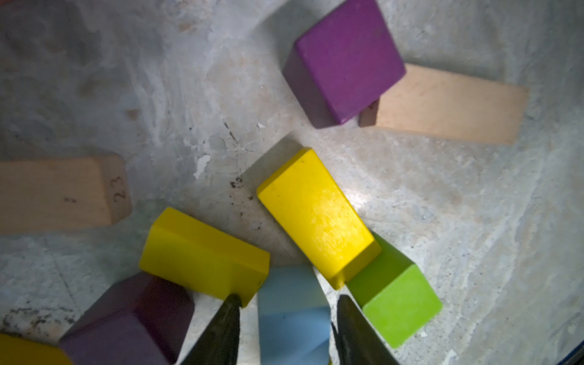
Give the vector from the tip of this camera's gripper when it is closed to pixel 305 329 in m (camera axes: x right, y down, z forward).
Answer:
(0.007, 0.003, -0.014)

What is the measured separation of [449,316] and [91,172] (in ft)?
0.690

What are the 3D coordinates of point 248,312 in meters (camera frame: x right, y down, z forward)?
(-0.022, 0.065, 0.112)

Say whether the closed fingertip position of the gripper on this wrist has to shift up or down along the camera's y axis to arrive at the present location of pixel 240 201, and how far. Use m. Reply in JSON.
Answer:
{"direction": "up", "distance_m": 0.043}

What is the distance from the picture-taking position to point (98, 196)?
7.6cm

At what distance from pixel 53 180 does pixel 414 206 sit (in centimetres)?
16.2

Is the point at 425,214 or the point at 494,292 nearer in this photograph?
the point at 425,214

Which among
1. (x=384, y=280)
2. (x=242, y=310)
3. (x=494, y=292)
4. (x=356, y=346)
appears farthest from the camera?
(x=494, y=292)

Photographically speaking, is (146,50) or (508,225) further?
(508,225)

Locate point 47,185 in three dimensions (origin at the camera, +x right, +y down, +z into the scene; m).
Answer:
(-0.086, 0.000, 0.073)

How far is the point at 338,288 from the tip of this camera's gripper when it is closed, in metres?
0.025

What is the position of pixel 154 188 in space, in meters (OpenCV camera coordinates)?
(-0.061, 0.001, 0.092)

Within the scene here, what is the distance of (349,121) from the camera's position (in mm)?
100

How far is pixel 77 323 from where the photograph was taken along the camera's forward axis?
0.251 feet

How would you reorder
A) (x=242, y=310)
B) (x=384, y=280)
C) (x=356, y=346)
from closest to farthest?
(x=356, y=346), (x=384, y=280), (x=242, y=310)

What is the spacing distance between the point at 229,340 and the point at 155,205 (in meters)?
0.063

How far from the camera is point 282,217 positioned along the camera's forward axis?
8.9 centimetres

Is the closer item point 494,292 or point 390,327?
point 390,327

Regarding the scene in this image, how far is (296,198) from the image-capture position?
0.088m

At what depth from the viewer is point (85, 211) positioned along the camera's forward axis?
7.7 cm

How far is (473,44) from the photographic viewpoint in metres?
0.102

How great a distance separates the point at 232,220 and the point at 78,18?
3.68 inches

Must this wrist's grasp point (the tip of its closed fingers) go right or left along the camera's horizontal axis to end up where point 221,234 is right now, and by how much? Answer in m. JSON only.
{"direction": "left", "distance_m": 0.031}

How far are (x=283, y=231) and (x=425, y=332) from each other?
0.122 meters

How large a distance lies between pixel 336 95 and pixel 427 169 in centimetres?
7.8

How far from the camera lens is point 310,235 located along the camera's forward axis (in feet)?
0.303

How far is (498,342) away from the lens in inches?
5.94
